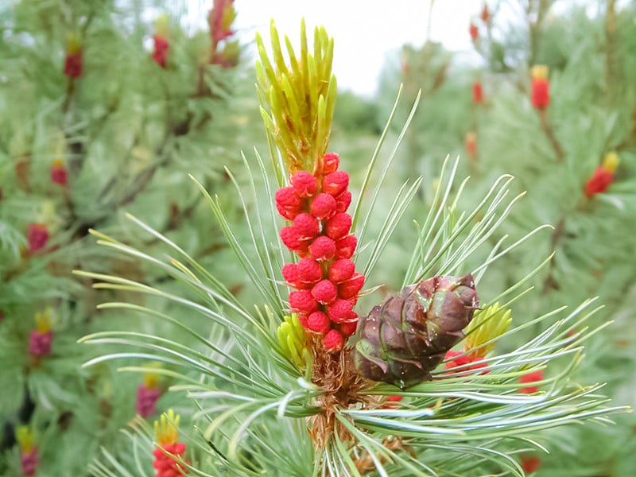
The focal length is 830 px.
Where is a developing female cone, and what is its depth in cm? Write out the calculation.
Pixel: (413, 330)
Endpoints: (359, 373), (474, 282)
Size in the image = sqrt((474 - 359)**2 + (373 - 282)**2) = 147 px
Actual size ~ 3.9 cm
Depth = focal length * actual size / size in the image = 830 * 3.9 / 147 = 22.0 cm
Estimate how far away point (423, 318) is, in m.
0.217
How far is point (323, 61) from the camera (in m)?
0.212
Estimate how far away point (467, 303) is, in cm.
21.5
